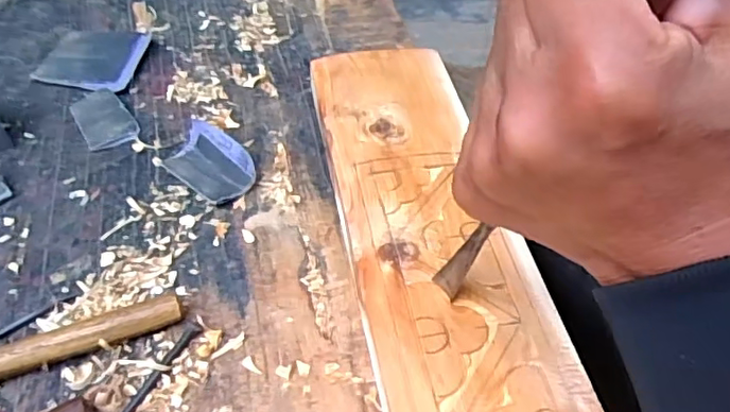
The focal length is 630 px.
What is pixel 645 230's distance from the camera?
0.617ft

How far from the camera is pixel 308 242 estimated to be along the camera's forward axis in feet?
1.291

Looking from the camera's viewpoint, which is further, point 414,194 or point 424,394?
point 414,194

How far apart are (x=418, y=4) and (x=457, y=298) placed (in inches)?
49.53

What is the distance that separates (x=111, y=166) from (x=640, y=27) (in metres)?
0.369

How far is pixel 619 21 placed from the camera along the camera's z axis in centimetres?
16.1

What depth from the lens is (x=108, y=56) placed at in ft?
1.682

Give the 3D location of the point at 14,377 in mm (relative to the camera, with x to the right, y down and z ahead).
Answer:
(-182, 89, 330)

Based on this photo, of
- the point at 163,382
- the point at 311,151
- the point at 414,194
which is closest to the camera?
the point at 163,382

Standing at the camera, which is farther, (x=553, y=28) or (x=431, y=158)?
(x=431, y=158)

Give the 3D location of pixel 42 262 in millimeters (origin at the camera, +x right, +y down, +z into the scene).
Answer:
(-193, 34, 380)

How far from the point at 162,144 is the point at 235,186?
76mm

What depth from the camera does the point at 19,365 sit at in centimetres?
32.2

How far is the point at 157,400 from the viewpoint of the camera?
1.051ft

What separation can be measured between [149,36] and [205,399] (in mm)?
340

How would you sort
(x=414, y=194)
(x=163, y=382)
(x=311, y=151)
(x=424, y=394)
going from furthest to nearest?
(x=311, y=151) > (x=414, y=194) > (x=163, y=382) > (x=424, y=394)

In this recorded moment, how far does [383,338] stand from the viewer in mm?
317

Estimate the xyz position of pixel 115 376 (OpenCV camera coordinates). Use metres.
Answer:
(-0.129, 0.088, 0.329)

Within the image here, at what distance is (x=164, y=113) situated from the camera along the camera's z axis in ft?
1.565

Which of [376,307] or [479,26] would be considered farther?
[479,26]

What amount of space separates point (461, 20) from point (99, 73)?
42.60 inches

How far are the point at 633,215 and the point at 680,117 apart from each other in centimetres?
3.3

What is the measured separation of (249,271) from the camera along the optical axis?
1.234 feet
